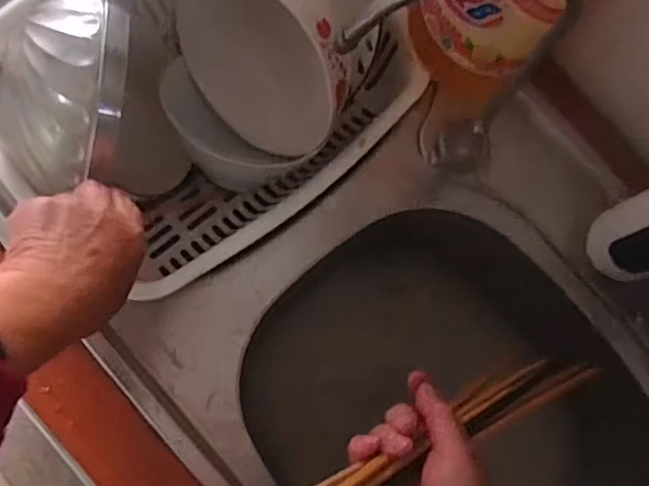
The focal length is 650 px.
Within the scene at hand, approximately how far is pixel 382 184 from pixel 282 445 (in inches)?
10.22

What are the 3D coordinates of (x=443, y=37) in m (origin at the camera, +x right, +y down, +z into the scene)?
(0.087, -0.151, 0.507)

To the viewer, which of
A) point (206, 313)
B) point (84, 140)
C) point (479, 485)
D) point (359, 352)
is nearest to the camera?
point (479, 485)

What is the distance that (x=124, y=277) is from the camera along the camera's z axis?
38.9cm

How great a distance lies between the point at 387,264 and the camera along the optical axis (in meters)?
0.652

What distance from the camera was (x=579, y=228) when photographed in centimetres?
54.7

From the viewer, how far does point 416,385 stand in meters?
0.418

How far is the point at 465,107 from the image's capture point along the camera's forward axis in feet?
1.795

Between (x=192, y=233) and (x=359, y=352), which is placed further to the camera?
(x=359, y=352)

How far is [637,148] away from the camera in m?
0.554

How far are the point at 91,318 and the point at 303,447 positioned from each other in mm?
303

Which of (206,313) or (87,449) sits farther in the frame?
(206,313)

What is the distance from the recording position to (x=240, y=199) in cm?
58.5

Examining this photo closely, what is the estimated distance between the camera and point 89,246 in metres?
0.357

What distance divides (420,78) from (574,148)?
0.453 ft

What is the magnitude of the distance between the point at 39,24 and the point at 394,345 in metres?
0.421

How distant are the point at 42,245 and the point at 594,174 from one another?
1.392 feet

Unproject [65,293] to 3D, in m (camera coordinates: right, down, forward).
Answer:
(-0.138, 0.027, 0.335)

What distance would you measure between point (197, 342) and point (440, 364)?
0.277 metres

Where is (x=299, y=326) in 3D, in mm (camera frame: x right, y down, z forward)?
(-25, 83, 628)

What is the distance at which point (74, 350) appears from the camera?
467 millimetres

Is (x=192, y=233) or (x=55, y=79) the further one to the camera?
(x=192, y=233)

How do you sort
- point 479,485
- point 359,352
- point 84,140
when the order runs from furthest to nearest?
point 359,352 → point 84,140 → point 479,485
